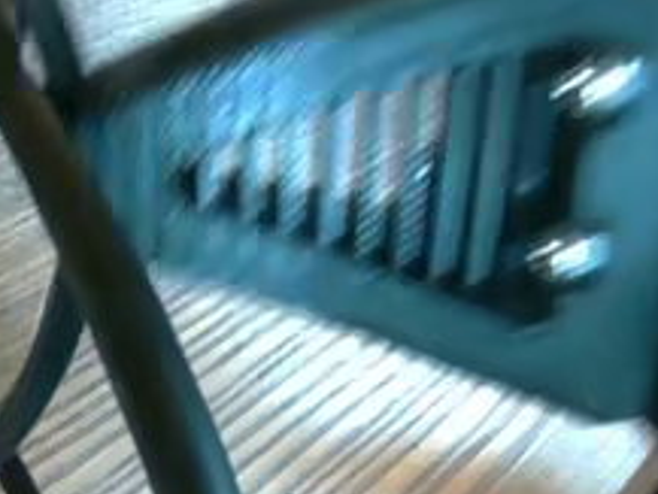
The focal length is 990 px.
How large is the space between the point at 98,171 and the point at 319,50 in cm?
2.9

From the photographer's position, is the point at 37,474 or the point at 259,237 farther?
the point at 37,474

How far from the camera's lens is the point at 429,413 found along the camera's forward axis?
1.208 ft

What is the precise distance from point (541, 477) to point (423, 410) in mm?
88

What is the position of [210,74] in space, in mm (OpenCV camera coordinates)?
(-13, -19, 109)

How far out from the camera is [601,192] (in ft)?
0.382

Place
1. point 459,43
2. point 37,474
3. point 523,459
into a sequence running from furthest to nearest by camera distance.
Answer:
1. point 523,459
2. point 37,474
3. point 459,43

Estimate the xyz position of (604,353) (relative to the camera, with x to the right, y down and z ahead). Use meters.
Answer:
(0.034, 0.013, 0.124)

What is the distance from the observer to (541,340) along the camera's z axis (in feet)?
0.404

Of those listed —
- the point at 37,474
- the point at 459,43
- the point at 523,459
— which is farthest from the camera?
the point at 523,459

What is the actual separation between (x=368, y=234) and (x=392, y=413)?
0.242 meters

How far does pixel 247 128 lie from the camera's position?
0.370 feet

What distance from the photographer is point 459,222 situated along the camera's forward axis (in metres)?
0.120

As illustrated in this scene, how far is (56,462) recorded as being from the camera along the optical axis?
0.842ft

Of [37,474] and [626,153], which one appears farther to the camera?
[37,474]

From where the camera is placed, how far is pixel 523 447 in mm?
411

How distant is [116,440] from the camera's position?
27.1cm

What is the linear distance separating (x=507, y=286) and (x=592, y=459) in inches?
13.95

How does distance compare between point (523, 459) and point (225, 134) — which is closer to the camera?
point (225, 134)

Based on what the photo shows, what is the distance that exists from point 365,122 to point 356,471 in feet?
0.801

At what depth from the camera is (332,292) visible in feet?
0.397

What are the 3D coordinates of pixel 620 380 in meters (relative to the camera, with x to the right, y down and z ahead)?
(0.036, 0.017, 0.125)

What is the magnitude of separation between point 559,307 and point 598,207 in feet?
0.043
